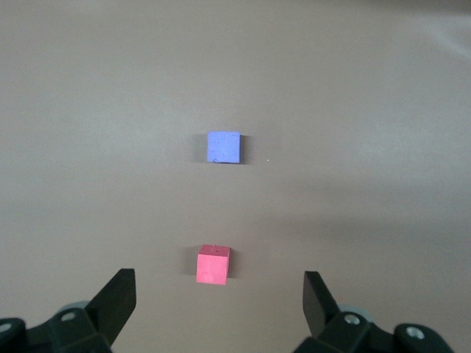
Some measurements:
Input: Find the distance between the purple-blue cube seen at (224, 147) and the pinkish-red cube seen at (213, 265). (in cm) Return JSON.
Output: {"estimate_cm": 23.3}
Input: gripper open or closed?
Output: open, fingers spread apart
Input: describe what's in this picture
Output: A blue cube and a pink cube sit on a plain grey surface, with two black gripper fingers showing at the bottom edge.
Input: Give me the width of the pinkish-red cube seen at (213, 265), please. (in cm) Return JSON.
Output: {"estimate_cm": 6.5}
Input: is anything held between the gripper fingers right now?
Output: No, the gripper isn't holding anything.
Input: If I'm looking through this camera, how far away is the pinkish-red cube seen at (213, 265), in cm? Return JSON.
Output: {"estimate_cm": 56.6}
Input: Guess how far the purple-blue cube seen at (224, 147) is from the lens. (in cm) Return JSON.
Output: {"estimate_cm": 54.5}
